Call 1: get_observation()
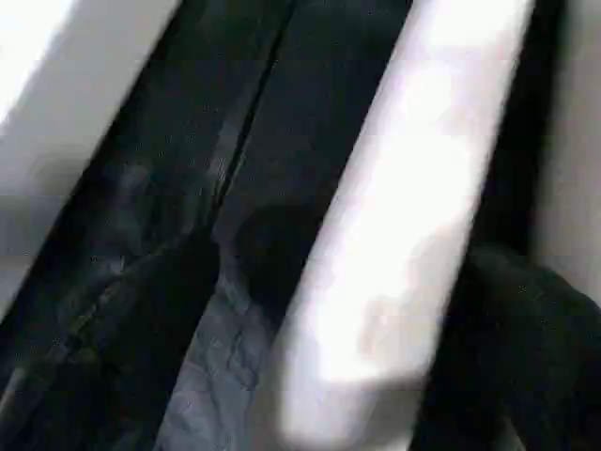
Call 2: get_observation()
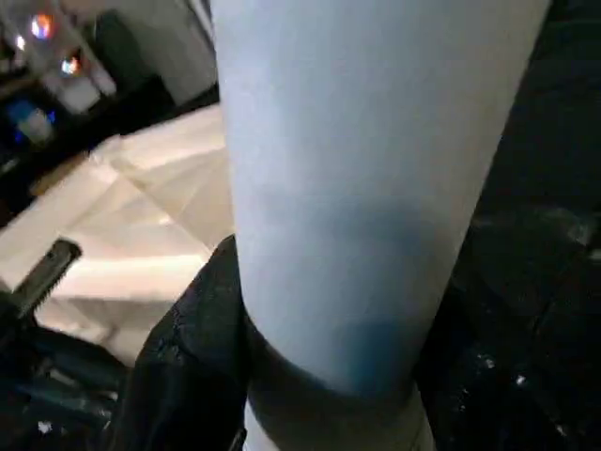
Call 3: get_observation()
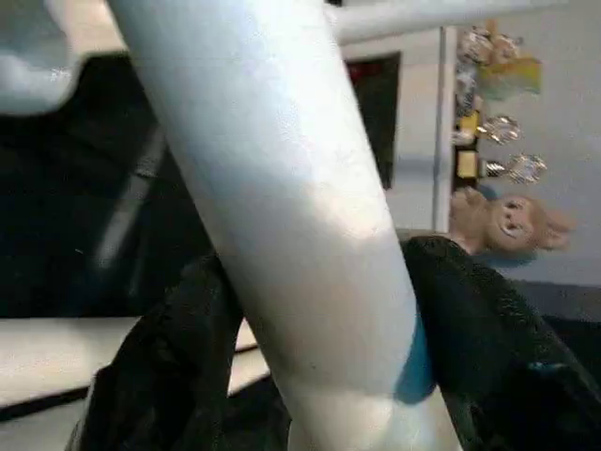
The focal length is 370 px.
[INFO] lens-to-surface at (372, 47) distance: 672 millimeters
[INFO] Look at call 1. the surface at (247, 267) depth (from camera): 129 millimeters
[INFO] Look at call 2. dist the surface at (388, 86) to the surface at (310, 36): 10 millimeters
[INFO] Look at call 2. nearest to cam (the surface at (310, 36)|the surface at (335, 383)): the surface at (310, 36)
